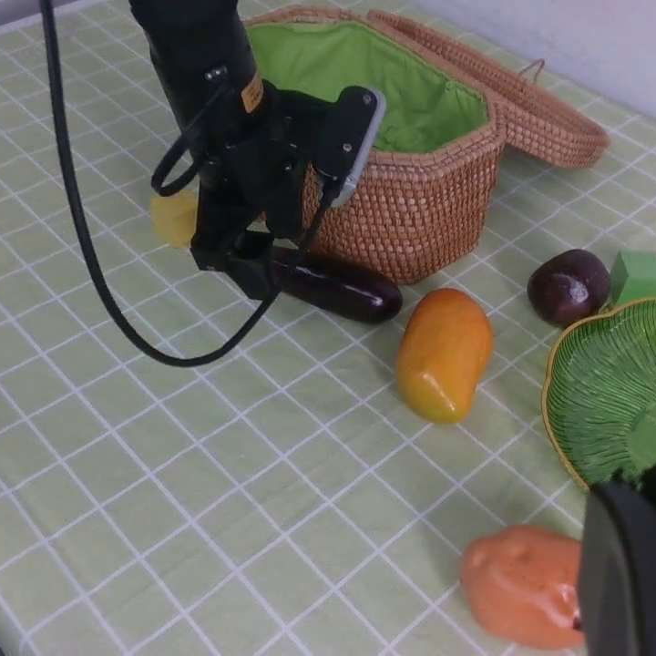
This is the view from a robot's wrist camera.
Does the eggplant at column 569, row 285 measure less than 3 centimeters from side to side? No
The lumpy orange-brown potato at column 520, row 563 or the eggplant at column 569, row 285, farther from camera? eggplant
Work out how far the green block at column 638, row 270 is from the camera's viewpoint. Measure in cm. 69.3
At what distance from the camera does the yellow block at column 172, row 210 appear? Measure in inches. 28.3
